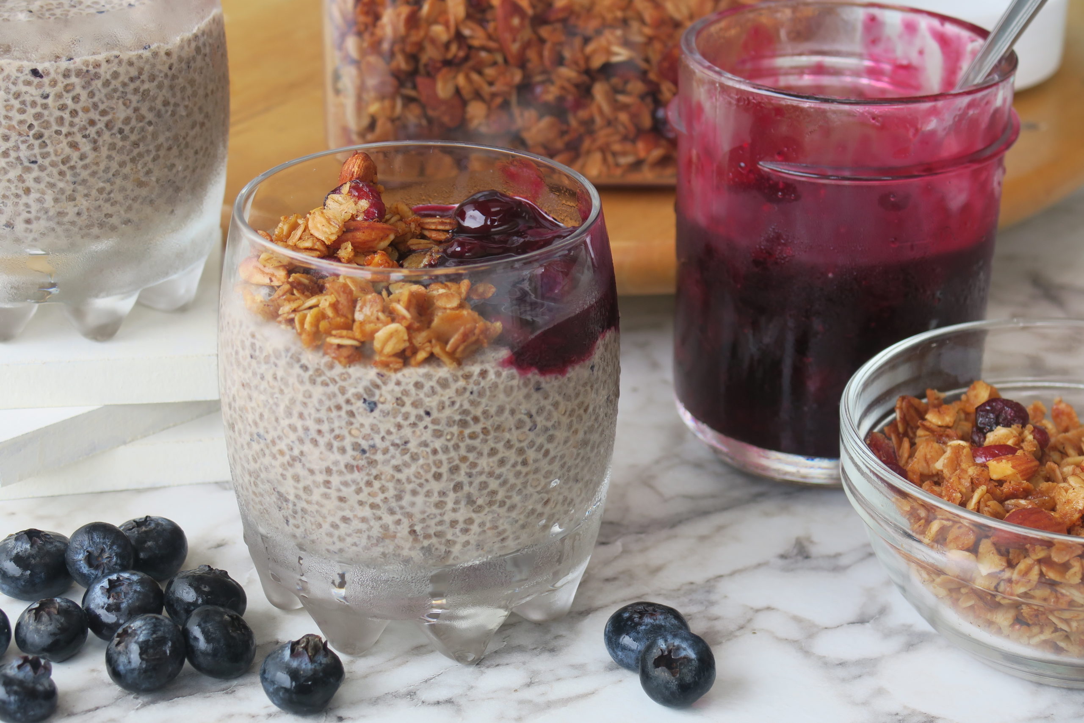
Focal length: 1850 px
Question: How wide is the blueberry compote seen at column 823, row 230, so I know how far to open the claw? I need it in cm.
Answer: Roughly 7.4 cm.

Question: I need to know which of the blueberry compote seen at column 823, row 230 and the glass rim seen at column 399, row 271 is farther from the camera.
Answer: That would be the blueberry compote.

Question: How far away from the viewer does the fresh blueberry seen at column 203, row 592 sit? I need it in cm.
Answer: Its depth is about 38.4 cm.

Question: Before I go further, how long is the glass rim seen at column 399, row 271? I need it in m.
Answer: Maybe 0.071 m.

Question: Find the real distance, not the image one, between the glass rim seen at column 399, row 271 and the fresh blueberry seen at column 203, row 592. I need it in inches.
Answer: 3.5 in or so.

